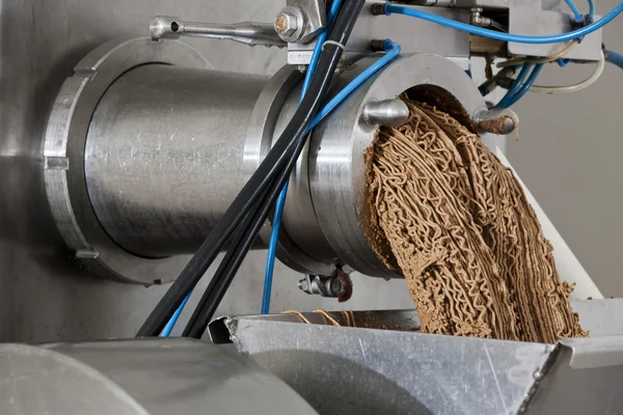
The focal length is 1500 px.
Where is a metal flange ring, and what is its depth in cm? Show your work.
Position in the image: (73, 158)
Opposite edges: (93, 272), (110, 42)
Span in the image = sqrt((110 - 93)^2 + (272 - 42)^2) = 231 px
Real span: about 26.7 cm
Depth = focal length * real span / span in the image = 1500 * 26.7 / 231 = 173.4 cm
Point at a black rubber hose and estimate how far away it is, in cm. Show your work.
Position in the image: (236, 256)
Opposite edges: (188, 335), (304, 142)
Span in the image = sqrt((304 - 188)^2 + (335 - 142)^2) = 225 px
Real span: about 22.2 cm
Depth = focal length * real span / span in the image = 1500 * 22.2 / 225 = 148.0 cm
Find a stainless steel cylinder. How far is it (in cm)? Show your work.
Position in the image: (214, 151)
Opposite edges: (46, 173), (488, 136)
Span in the image = sqrt((488 - 46)^2 + (173 - 136)^2) = 444 px
Real span: about 48.8 cm
Depth = focal length * real span / span in the image = 1500 * 48.8 / 444 = 164.9 cm
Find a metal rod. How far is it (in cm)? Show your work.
Position in the image: (216, 31)
Opposite edges: (150, 26), (287, 44)
Span in the image = sqrt((287 - 150)^2 + (44 - 26)^2) = 138 px
Real span: about 14.3 cm
Depth = focal length * real span / span in the image = 1500 * 14.3 / 138 = 155.4 cm
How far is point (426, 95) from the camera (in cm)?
156.0
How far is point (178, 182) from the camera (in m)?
1.64
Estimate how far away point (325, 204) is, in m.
1.46
